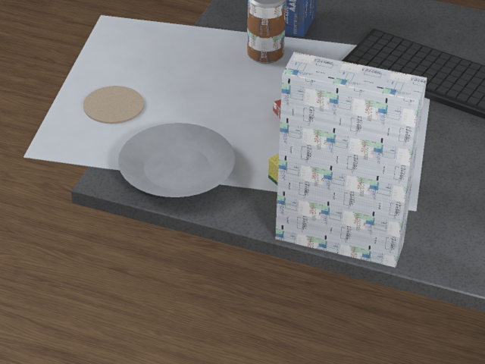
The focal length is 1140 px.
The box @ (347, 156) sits 1.5 metres from the camera.
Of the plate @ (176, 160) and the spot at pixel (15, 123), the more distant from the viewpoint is the spot at pixel (15, 123).
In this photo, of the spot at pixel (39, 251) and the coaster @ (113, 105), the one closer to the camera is the coaster @ (113, 105).
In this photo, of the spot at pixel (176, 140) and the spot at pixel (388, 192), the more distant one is the spot at pixel (176, 140).
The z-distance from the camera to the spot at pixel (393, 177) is 1.5 metres.
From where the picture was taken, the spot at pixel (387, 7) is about 2.2 metres away.
